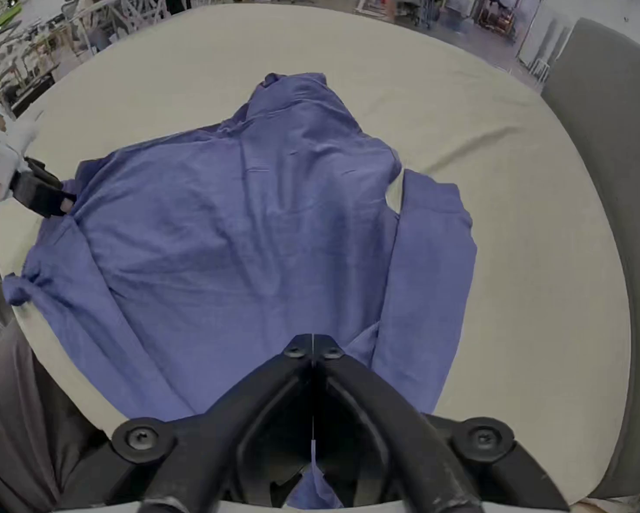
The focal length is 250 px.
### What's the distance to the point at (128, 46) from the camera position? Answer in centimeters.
50.6 cm

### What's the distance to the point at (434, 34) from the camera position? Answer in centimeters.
266.2 cm

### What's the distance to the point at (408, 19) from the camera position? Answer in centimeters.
262.9 cm

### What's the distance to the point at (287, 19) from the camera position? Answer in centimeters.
62.0 cm

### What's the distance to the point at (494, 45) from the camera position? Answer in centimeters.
339.8 cm

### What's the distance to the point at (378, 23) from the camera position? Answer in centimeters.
71.5 cm

